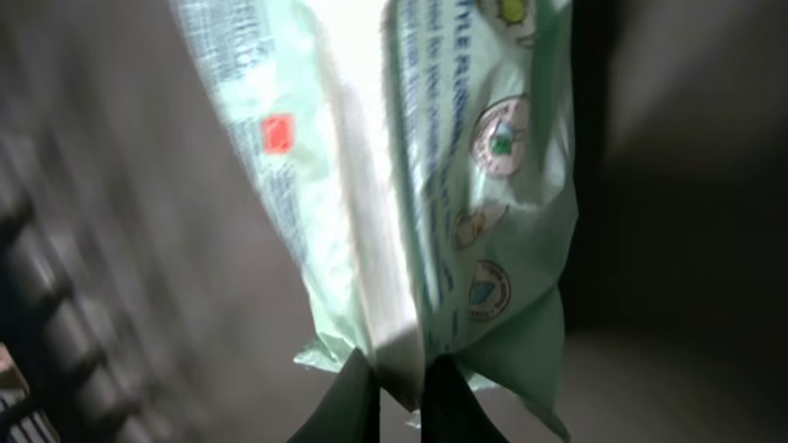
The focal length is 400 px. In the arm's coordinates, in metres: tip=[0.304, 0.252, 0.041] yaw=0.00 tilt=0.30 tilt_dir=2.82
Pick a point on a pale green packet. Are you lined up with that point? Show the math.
Pale green packet: at (419, 185)
Going straight down, the gripper lands at: (415, 312)
Error right in the image ≈ 0.008 m
Error up in the image ≈ 0.048 m
Image right, in the arm's axes = (cos(yaw), sin(yaw)) = (cos(0.00), sin(0.00)) = (1.000, 0.000)
Image up, in the arm's axes = (-sin(yaw), cos(yaw)) = (0.000, 1.000)
Move = error right × image right + error up × image up = 0.008 × (1.000, 0.000) + 0.048 × (0.000, 1.000) = (0.008, 0.048) m
New position = tip + move = (0.304, 0.252) + (0.008, 0.048) = (0.312, 0.300) m
Length of the move = √(0.008² + 0.048²) = 0.049 m
Lined up (within 0.02 m)? 0.049 ≥ 0.02, so no
